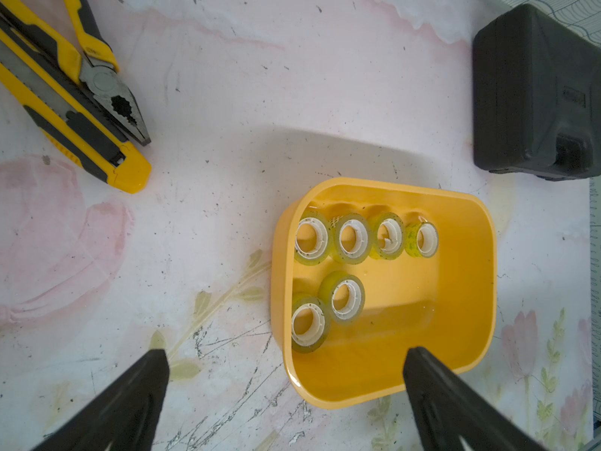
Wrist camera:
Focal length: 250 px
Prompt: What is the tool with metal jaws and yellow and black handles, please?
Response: A pair of pliers.

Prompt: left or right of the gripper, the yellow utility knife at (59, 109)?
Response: Left.

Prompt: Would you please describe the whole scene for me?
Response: A yellow tray holding several small rolls of tape sits on a pale, floral-patterned surface with scuffs and marks. A yellow and black utility knife and a pair of pliers lie at the upper left, and a black case is at the upper right. Two dark gripper fingers show at the bottom edge.

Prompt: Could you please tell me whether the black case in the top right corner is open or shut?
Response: The black case is shut.

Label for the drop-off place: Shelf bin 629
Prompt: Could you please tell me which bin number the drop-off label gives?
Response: The label gives bin number 629.

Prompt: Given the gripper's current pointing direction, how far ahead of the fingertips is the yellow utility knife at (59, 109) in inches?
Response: Approximately 4.6 in.

